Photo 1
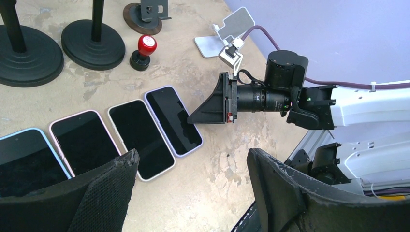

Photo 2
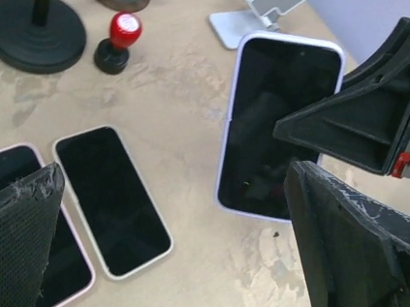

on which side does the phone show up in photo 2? left
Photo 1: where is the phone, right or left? left
